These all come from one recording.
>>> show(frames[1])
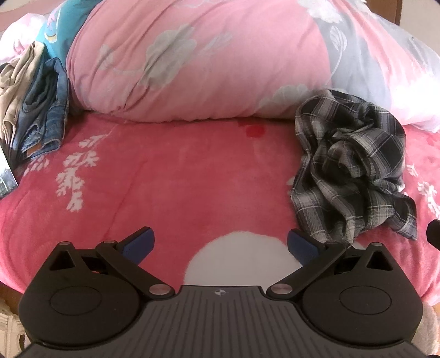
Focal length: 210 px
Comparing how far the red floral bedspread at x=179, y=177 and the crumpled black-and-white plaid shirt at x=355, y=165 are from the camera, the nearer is the crumpled black-and-white plaid shirt.
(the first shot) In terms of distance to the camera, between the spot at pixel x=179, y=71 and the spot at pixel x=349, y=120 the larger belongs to the spot at pixel x=179, y=71.
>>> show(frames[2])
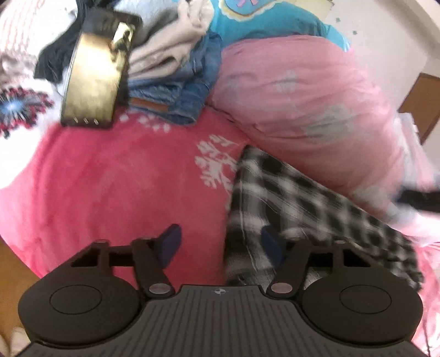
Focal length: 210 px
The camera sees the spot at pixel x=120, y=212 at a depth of 16.1 centimeters.
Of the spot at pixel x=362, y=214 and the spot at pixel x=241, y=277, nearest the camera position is the spot at pixel x=241, y=277.
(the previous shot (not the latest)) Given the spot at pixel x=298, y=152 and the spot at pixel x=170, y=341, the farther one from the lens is the spot at pixel x=298, y=152.
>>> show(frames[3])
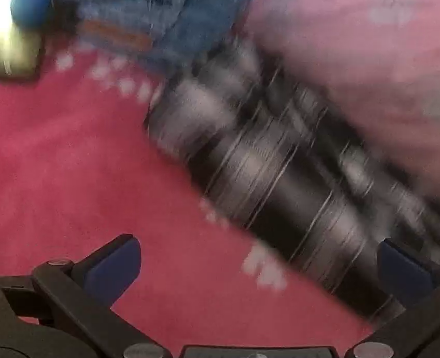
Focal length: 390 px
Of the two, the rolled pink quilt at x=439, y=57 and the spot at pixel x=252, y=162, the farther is the rolled pink quilt at x=439, y=57.
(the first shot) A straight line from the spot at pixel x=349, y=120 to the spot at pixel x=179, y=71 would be 24.2 centimeters long.
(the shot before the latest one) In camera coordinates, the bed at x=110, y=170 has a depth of 18.3 centimeters.
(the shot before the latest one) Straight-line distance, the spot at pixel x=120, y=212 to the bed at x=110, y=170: 4.9 centimeters.
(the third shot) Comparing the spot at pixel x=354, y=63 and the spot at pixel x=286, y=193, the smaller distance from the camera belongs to the spot at pixel x=286, y=193.
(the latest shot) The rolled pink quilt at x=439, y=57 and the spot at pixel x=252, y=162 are 19.2 centimeters apart.
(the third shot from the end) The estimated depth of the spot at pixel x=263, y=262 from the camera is 18.3 centimeters.
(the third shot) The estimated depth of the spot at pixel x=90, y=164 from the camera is 20.8 centimeters.
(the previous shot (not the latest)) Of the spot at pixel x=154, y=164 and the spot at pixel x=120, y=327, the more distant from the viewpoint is the spot at pixel x=154, y=164.
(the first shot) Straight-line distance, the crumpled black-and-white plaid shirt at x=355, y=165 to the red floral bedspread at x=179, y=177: 21.0 centimeters.
